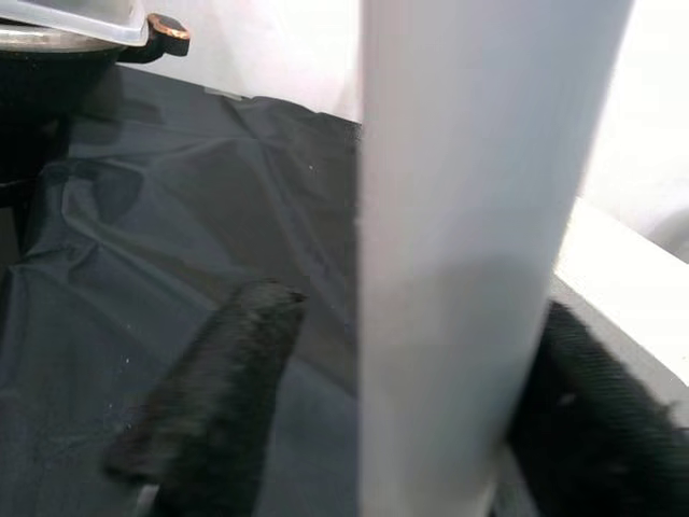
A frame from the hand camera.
How far does the camera sit from the point at x=182, y=199 (centimeters)?
32.7
How much distance separates the camera from the point at x=184, y=311 (centimeters)?
23.7
The point at x=154, y=400 is how far from the camera (centimeters)?
6.2
For the point at x=208, y=457 and the point at x=42, y=158, whose distance to the camera is larger?
point at x=42, y=158
Work out how far the point at x=245, y=204 is from the camera's viewpoint. Measure in centimeters.
35.5
